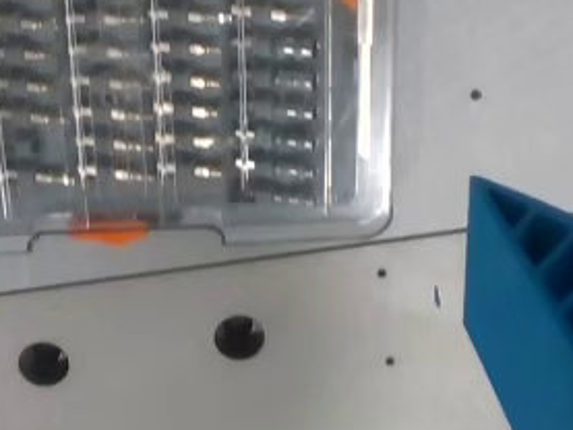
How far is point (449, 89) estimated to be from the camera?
0.407 m

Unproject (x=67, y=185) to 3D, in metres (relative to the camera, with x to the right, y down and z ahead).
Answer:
(-0.069, -0.009, 0.391)

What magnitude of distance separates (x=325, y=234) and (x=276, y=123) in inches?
1.66

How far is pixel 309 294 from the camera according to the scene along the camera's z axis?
435 millimetres

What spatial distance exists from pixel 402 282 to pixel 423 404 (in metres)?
0.051

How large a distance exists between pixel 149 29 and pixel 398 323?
0.464ft

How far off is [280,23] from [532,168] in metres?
0.105

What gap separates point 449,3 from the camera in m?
0.395

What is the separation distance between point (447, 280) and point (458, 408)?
5.3cm

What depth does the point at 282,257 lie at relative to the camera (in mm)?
428

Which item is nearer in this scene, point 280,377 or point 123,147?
point 123,147

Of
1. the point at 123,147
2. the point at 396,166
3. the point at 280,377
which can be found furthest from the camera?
the point at 280,377

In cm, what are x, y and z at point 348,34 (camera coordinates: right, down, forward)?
(1.8, -5.4, 37.2)

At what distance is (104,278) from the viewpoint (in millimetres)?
426

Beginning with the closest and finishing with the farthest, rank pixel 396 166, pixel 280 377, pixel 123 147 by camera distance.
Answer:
pixel 123 147 < pixel 396 166 < pixel 280 377

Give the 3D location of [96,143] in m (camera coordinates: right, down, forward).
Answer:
(-0.059, -0.022, 0.386)

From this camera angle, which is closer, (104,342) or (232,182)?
(232,182)

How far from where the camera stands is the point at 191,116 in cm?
38.4

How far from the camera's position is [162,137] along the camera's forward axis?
0.386m

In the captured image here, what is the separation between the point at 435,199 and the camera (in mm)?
424

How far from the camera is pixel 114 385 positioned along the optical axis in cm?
44.6

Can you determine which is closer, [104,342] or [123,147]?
[123,147]

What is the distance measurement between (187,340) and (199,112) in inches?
3.72
